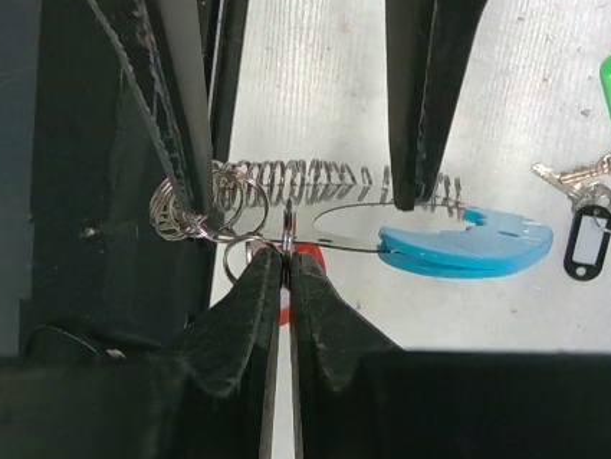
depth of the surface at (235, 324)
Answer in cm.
The scene depth at the surface at (235, 324) is 9 centimeters.
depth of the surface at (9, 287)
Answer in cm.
The scene depth at the surface at (9, 287) is 46 centimeters.
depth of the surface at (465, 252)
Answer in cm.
The scene depth at the surface at (465, 252) is 15 centimeters.
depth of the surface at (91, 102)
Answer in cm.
The scene depth at the surface at (91, 102) is 41 centimeters.
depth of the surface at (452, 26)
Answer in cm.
The scene depth at the surface at (452, 26) is 9 centimeters.
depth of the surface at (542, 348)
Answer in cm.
The scene depth at the surface at (542, 348) is 37 centimeters.
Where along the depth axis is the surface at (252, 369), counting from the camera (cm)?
From the lens, the surface at (252, 369) is about 8 centimeters away.
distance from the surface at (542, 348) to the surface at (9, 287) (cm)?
The vector from the surface at (542, 348) to the surface at (9, 287) has a length of 41 centimeters.
